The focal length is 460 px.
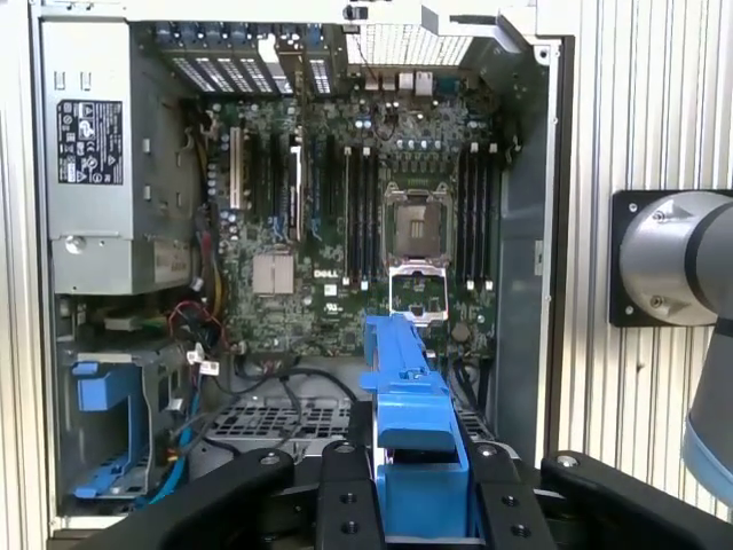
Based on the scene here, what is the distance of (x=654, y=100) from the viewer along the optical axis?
0.523 m

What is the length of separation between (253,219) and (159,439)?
9.51 inches

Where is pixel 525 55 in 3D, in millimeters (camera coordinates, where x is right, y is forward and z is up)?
(128, 364, 183)

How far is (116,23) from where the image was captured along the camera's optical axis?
0.343 meters

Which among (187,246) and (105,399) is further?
(187,246)

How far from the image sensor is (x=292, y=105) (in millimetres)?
500

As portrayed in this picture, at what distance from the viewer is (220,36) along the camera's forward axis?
0.363 m

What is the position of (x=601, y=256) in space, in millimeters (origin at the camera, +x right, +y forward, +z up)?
(281, 538, 30)

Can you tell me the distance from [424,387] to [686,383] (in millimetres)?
566

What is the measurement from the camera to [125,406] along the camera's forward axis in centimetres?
46.3

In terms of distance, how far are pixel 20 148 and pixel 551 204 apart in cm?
42.0

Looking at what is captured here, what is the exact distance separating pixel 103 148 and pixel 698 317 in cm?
59.4

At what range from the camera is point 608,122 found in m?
0.523

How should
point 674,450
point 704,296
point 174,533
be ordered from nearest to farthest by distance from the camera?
1. point 174,533
2. point 704,296
3. point 674,450

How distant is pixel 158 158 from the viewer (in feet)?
1.315

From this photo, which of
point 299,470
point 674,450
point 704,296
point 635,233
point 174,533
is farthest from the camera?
point 674,450

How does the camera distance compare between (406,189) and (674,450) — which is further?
(674,450)

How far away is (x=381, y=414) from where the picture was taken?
121 mm

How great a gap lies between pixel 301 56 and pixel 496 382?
15.55 inches

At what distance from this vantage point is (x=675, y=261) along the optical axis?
1.496 ft

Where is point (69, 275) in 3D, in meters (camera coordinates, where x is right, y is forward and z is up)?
(-0.238, 0.361, 0.005)

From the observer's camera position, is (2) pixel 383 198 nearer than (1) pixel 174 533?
No

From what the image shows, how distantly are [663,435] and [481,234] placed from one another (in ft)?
1.127
